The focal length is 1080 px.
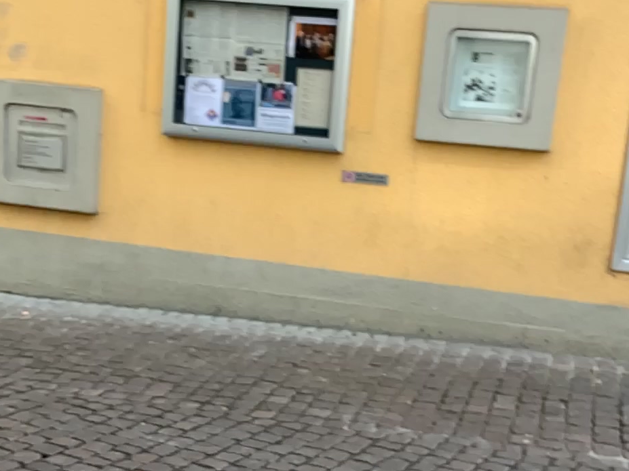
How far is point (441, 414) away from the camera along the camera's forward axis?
4511mm

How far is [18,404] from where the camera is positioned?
434 centimetres

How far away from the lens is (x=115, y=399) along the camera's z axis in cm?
449

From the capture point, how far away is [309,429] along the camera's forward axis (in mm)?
4215
